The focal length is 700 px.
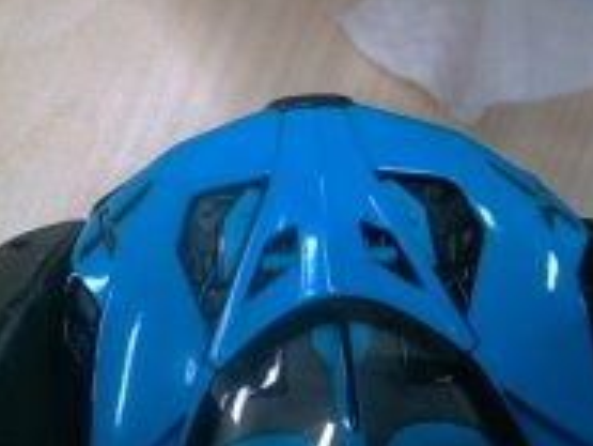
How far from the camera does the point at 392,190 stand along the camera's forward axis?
8.0 cm

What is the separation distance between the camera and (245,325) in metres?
0.074

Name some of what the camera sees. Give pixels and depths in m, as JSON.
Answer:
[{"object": "glossy blue toy car", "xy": [338, 319], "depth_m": 0.074}]

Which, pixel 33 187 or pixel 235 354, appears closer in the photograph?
pixel 235 354

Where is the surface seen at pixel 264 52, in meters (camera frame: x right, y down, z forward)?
(-0.006, -0.029, 0.118)

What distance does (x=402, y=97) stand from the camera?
4.66 inches

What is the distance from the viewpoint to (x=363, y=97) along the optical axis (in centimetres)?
11.8

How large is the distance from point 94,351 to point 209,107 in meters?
0.053

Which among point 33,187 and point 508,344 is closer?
point 508,344

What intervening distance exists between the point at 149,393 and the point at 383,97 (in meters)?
0.067

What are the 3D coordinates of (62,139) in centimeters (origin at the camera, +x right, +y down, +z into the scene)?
(-3.8, -1.4, 11.2)

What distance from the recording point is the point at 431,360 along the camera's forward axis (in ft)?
0.243

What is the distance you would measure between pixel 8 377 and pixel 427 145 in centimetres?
5.3

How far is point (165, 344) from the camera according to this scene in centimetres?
7.4

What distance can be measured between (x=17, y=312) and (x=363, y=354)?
1.44 inches

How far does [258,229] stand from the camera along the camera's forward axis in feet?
0.254

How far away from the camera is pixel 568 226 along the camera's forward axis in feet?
0.270
